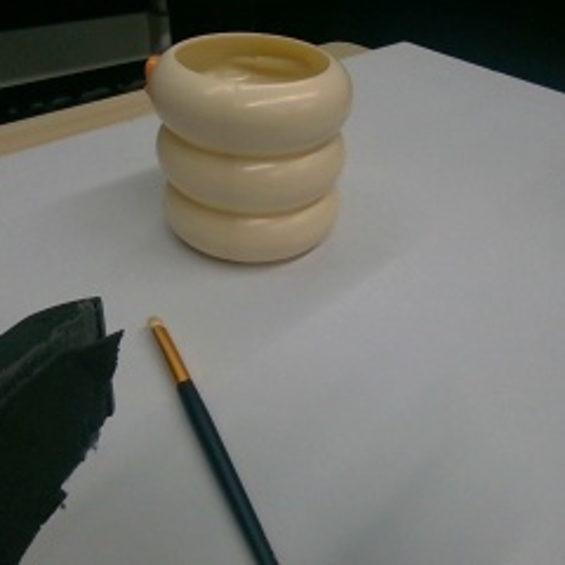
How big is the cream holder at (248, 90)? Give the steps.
Physical size ~ 13.0 cm
Opposite edges: (248, 34), (248, 260)
Size in the image = 260 - 34 = 226 px
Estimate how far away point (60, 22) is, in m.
1.56
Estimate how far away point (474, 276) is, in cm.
30.1
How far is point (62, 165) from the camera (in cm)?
35.2
